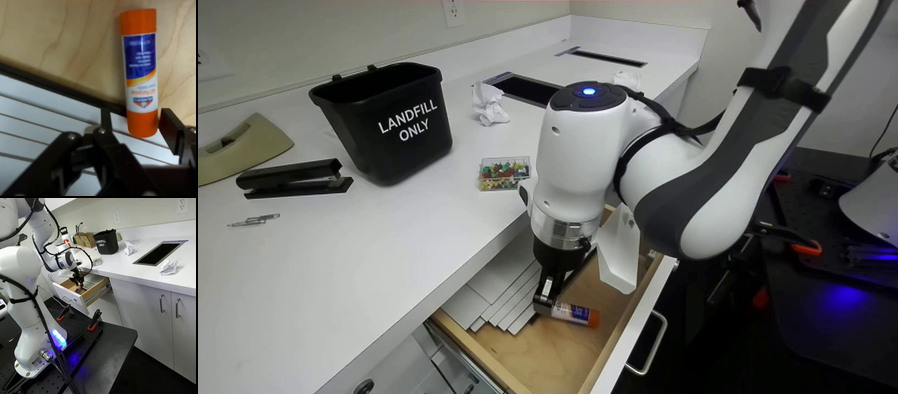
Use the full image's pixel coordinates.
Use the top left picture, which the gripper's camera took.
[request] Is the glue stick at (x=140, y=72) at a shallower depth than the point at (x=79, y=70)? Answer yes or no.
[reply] yes
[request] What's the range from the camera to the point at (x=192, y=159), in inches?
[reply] 4
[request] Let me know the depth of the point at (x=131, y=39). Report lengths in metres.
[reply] 0.14
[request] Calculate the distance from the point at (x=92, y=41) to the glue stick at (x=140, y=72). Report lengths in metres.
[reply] 0.05
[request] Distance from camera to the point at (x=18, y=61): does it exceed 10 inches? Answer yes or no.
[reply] no
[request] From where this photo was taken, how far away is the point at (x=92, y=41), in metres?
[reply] 0.17
